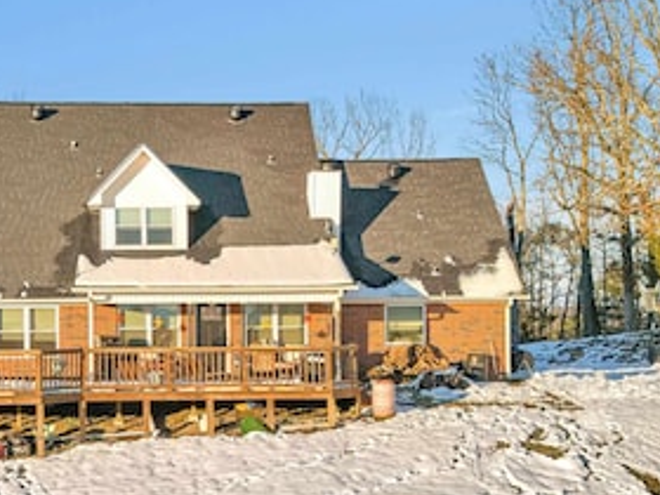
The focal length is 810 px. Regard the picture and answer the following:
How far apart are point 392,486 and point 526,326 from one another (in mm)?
30092

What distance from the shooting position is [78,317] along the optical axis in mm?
18903

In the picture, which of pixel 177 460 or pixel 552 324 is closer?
pixel 177 460

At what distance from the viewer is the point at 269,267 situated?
19.0 m

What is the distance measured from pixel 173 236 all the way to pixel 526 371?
9980mm

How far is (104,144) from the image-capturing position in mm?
22731

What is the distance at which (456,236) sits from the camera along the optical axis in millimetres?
23508

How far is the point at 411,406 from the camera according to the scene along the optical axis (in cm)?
1767

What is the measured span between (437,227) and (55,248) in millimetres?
10534

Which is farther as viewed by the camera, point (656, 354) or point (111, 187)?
point (656, 354)

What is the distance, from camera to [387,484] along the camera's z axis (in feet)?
42.1

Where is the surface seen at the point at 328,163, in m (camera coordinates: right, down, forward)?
(-0.14, -2.27, 23.41)

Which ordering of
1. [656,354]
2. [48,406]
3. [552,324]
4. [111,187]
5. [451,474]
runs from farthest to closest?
[552,324] > [656,354] > [111,187] > [48,406] > [451,474]

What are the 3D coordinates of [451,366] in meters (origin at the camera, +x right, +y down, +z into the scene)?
(2.99, 3.09, 21.38)

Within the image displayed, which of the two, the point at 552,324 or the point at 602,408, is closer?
the point at 602,408

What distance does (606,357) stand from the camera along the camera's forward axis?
89.6 ft

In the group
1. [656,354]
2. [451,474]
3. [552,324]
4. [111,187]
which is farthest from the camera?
[552,324]

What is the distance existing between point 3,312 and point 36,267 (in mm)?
1402

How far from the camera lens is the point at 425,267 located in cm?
2233

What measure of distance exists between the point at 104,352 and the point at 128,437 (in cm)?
177

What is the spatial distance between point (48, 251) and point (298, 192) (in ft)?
22.5

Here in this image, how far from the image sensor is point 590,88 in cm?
1738

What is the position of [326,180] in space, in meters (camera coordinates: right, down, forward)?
(-0.19, -1.68, 21.63)
